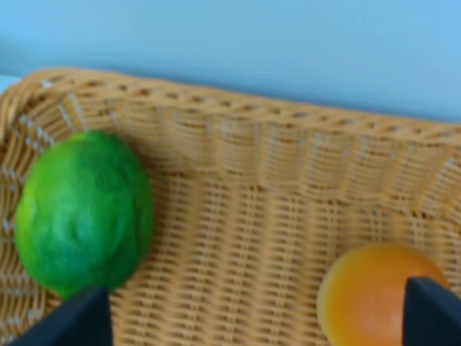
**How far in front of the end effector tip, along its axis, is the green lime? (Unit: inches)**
4.3 inches

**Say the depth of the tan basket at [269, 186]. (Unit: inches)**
11.9 inches

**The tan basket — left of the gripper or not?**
No

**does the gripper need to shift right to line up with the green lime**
No

